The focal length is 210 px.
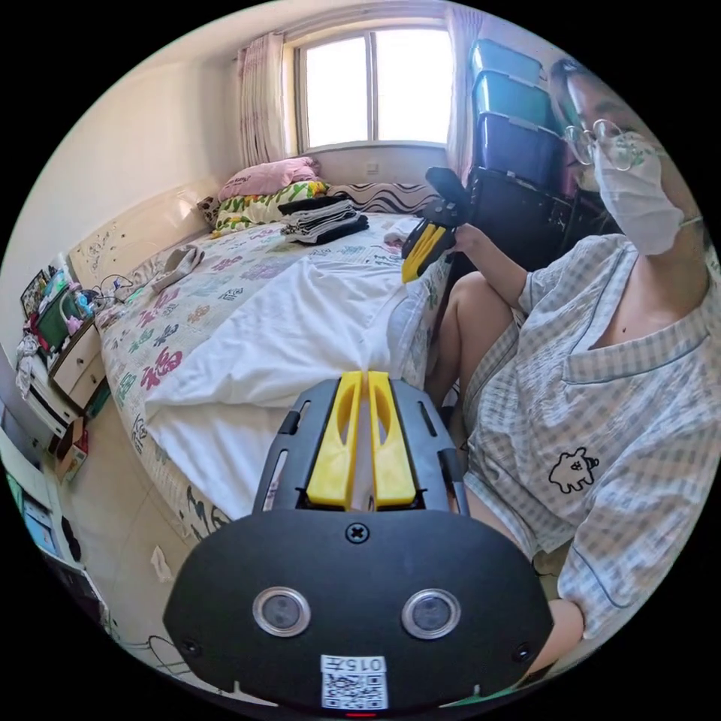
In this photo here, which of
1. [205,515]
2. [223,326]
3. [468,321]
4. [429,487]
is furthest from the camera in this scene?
[468,321]

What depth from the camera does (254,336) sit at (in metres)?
0.355

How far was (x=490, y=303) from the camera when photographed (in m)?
0.442

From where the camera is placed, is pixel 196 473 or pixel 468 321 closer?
pixel 196 473

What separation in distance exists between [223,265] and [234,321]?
513 mm

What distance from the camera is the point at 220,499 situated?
164mm

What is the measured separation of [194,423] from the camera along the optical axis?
233mm

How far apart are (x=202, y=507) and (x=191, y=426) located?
11.6 cm

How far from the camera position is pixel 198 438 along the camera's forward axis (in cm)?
21.6

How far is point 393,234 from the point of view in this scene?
69.4cm

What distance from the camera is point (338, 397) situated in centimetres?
10.1

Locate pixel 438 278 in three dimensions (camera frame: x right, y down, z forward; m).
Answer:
(0.241, -0.290, 0.623)

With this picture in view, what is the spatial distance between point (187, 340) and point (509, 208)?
1.392 metres

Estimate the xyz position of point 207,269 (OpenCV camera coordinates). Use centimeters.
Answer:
(-65.3, -41.1, 67.8)

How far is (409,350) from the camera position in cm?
39.3

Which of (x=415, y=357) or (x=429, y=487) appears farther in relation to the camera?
(x=415, y=357)

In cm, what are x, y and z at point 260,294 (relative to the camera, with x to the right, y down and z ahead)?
(-25.4, -18.0, 46.2)

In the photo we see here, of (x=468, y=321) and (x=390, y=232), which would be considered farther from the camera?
(x=390, y=232)

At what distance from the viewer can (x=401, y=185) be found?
1091 millimetres

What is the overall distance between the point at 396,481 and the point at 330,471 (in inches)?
0.90

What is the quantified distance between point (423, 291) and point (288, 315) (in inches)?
12.80

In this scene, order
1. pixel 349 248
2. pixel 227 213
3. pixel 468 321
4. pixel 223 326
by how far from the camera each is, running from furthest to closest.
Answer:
1. pixel 227 213
2. pixel 349 248
3. pixel 468 321
4. pixel 223 326

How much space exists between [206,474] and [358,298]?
39.8 centimetres
